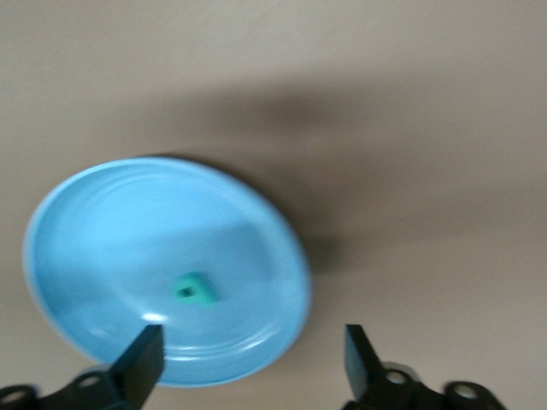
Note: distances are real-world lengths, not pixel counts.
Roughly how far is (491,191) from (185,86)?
21.5 cm

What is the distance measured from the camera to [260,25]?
0.188 metres

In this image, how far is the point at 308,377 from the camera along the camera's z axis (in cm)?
30.6

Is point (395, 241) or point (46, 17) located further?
point (395, 241)

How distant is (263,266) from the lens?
245 mm

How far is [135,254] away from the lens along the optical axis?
0.810 feet

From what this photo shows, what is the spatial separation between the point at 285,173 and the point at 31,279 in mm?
193

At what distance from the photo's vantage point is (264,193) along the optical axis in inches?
9.08

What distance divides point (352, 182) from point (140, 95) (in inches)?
5.83

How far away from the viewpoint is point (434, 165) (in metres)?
0.220

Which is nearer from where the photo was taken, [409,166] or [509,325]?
[409,166]

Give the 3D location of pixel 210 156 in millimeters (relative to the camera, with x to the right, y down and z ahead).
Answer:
(-44, -35, 221)

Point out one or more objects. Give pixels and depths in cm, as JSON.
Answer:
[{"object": "blue plate", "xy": [95, 213], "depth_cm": 23.0}]

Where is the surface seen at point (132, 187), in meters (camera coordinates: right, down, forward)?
(-0.096, -0.014, 0.221)

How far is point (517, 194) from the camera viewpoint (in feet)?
0.745

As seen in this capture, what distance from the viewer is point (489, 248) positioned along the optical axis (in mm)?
245

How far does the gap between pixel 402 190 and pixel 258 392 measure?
0.233 metres

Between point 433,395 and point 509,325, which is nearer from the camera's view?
point 433,395
